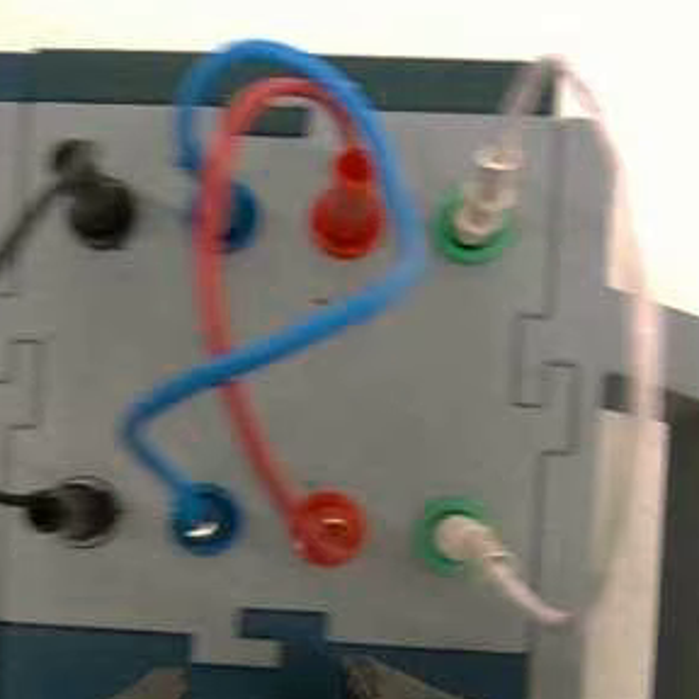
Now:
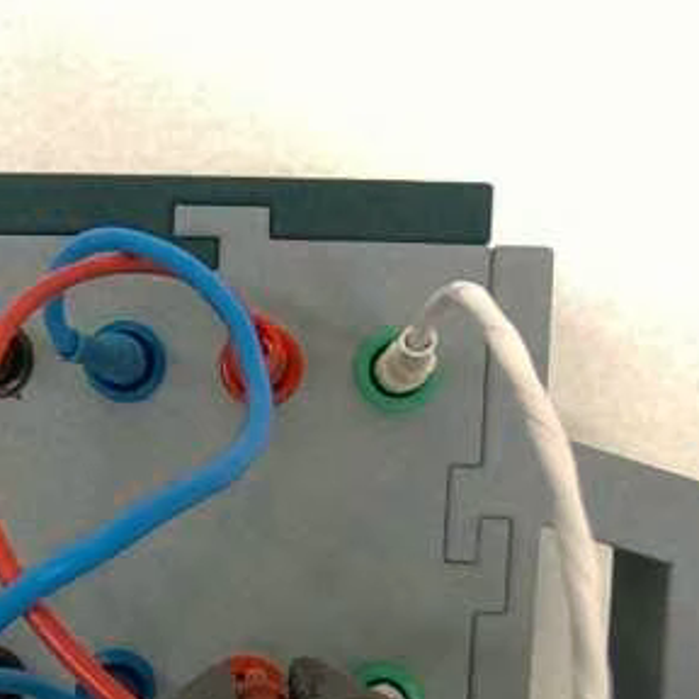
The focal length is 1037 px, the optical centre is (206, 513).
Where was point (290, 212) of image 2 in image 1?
[372, 85]
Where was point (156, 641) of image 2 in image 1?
[243, 476]
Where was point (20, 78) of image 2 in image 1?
[108, 21]
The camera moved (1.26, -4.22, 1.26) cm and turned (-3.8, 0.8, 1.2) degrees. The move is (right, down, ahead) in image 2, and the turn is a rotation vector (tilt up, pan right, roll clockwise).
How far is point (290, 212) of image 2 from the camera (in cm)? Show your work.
Same point in image 1: (372, 85)
Lens distortion: small
With the camera's turn undone = (372, 85) rotated by (3.8, -0.8, -1.2) degrees = (352, 0)
Parallax in y = 0 - 212 = -212 px
Pixels from centre = 0 - 513 = -513 px
Depth = (focal length * move down - pixels from centre * move ahead) / parallax = (1037 * (-4.22) - (-513) * 1.26) / (-212) = (-4376.14 - (-646.38)) / (-212) = -3729.76 / (-212) = 17.6 cm
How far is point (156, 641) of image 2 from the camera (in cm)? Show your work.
Same point in image 1: (243, 476)
Lens distortion: small
With the camera's turn undone = (243, 476) rotated by (3.8, -0.8, -1.2) degrees = (227, 406)
Parallax in y = 406 - 641 = -235 px
Pixels from centre = 406 - 513 = -107 px
Depth = (focal length * move down - pixels from centre * move ahead) / parallax = (1037 * (-4.22) - (-107) * 1.26) / (-235) = (-4376.14 - (-134.82)) / (-235) = -4241.32 / (-235) = 18.0 cm
